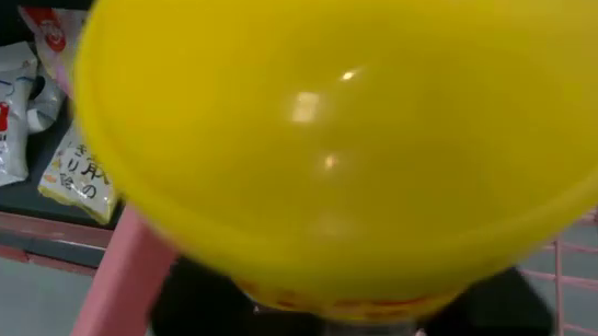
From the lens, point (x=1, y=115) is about 19 in away.
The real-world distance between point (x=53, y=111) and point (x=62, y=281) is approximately 26 in.
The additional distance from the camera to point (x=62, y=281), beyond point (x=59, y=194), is 21 in.
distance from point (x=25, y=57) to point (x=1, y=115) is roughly 4 in
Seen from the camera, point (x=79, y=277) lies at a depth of 38 in.
